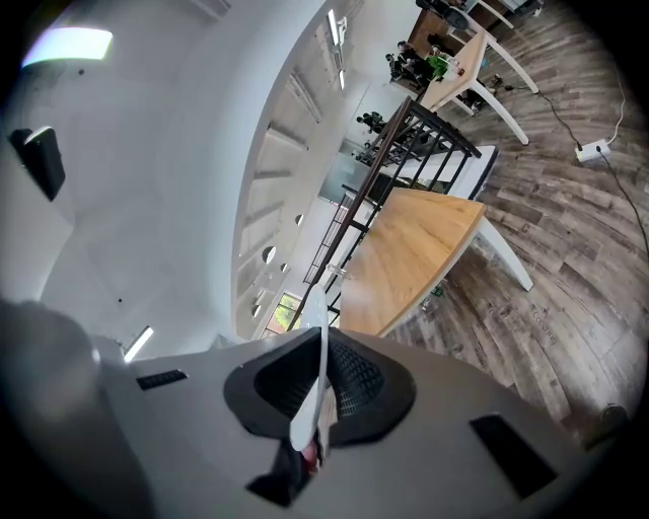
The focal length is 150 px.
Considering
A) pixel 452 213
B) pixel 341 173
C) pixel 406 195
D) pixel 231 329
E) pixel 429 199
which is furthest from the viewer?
pixel 341 173

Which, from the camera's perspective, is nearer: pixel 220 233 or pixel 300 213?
pixel 220 233

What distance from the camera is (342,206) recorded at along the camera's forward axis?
6.052m

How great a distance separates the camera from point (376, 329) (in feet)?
1.906

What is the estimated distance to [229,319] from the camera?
2.729 metres

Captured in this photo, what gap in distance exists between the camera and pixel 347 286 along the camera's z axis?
1.246 meters

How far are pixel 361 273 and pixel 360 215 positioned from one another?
480.5cm

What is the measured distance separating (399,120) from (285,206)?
547.5 cm

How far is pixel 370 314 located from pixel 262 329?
610.8 centimetres

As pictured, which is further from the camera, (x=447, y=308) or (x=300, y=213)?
(x=300, y=213)

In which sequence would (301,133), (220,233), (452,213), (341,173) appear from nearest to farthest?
(452,213)
(220,233)
(301,133)
(341,173)

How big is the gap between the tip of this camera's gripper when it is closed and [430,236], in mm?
592

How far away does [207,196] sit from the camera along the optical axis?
4.855ft

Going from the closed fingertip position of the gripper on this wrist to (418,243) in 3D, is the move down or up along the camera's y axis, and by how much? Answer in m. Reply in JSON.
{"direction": "up", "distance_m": 0.095}

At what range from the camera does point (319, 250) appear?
6754mm

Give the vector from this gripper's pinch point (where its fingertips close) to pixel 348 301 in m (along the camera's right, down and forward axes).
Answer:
(0.176, 0.289, 0.954)

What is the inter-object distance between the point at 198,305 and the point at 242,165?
2.830 meters

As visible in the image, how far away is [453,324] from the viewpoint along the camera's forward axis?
81.8 centimetres

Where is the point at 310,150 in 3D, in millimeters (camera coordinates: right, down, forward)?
(-518, -3862, 5062)

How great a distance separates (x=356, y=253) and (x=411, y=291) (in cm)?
92.8

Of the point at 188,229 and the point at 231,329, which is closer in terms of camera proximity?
the point at 188,229

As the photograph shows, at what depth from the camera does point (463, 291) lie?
2.806 ft

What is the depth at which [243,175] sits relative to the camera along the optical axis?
1346 millimetres

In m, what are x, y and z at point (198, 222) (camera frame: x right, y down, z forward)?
(-1.679, -0.418, 1.671)

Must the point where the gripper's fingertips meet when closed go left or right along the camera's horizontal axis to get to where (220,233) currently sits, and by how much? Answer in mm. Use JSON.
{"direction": "left", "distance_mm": 1314}

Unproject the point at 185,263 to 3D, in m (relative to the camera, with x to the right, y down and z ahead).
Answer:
(-2.348, 0.154, 2.043)

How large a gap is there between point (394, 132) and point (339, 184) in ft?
16.858
